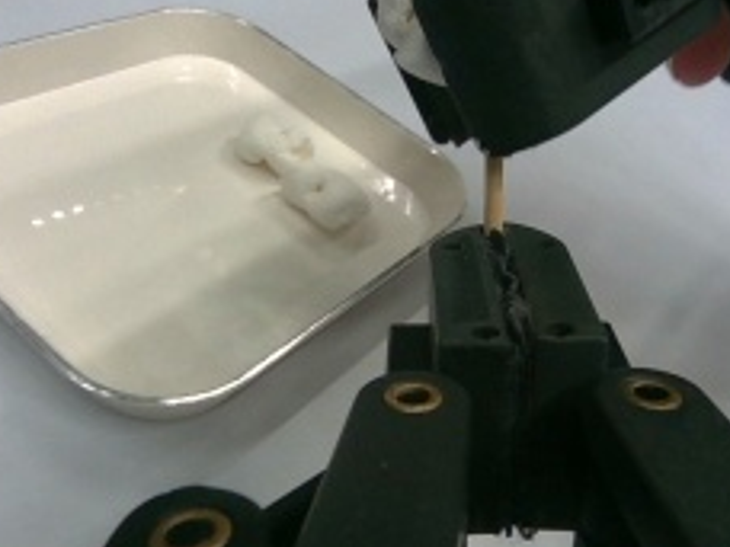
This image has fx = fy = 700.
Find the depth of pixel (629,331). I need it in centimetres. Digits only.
24.3
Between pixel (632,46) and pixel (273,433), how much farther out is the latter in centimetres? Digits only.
9.8
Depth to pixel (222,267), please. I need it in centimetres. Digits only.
22.0
